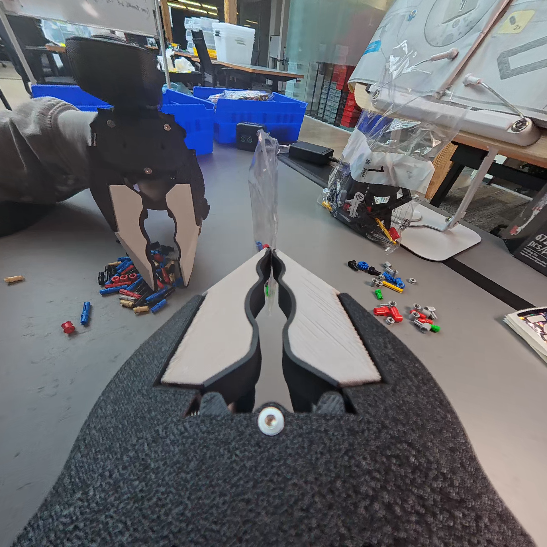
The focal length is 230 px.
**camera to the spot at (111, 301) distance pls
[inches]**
About 8.8 in

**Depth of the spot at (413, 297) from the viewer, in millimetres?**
About 270 mm

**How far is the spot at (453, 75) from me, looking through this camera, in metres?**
About 0.276 m

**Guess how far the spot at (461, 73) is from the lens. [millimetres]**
About 273 mm

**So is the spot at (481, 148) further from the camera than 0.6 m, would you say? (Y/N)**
Y

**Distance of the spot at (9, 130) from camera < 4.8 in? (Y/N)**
N

